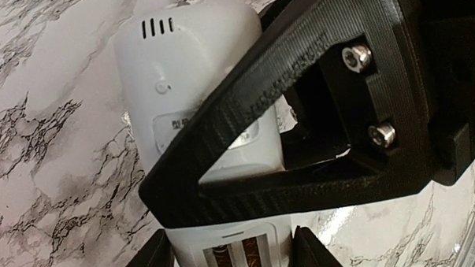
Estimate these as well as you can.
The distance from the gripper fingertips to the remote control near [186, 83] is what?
About 2.6 in.
